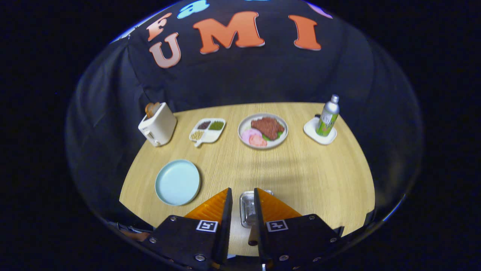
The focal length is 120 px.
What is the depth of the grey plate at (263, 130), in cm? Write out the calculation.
Physical span ≈ 20.3 cm
Edges: (238, 130), (288, 130)
Span in pixels = 288 − 238 = 50 px
Distance = focal length × physical span / span in pixels = 120 × 20.3 / 50 = 48.7 cm
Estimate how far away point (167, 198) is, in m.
0.329
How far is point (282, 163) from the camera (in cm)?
38.4
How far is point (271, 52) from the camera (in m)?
0.459
